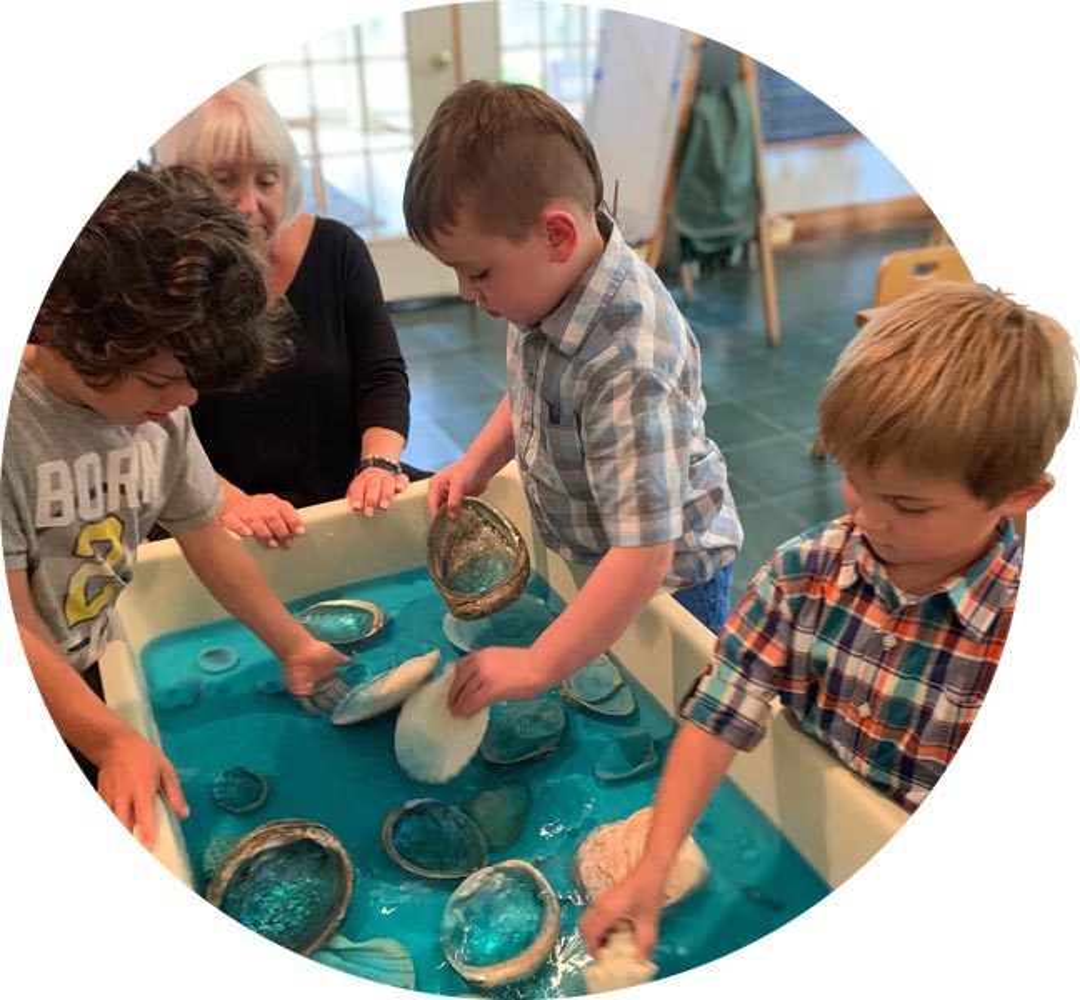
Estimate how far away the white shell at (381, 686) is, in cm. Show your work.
Edges: (330, 719), (440, 662)
Physical size ~ 11.8 cm
Apparent size = sqrt((440 - 330)**2 + (719 - 662)**2) = 124 px
Focal length ~ 940 px
Depth = focal length * physical size / apparent size = 940 * 11.8 / 124 = 89.5 cm
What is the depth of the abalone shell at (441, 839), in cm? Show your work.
Edges: (381, 841), (486, 841)
Physical size ~ 8.8 cm
Apparent size = 486 - 381 = 105 px
Depth = focal length * physical size / apparent size = 940 * 8.8 / 105 = 78.8 cm
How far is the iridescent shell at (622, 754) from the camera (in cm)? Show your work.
Edges: (596, 758), (658, 758)
Physical size ~ 5.5 cm
Apparent size = 658 - 596 = 62 px
Depth = focal length * physical size / apparent size = 940 * 5.5 / 62 = 83.4 cm
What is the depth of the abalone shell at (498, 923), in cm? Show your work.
Edges: (500, 862), (500, 988)
Physical size ~ 9.7 cm
Apparent size = 988 - 862 = 126 px
Depth = focal length * physical size / apparent size = 940 * 9.7 / 126 = 72.4 cm
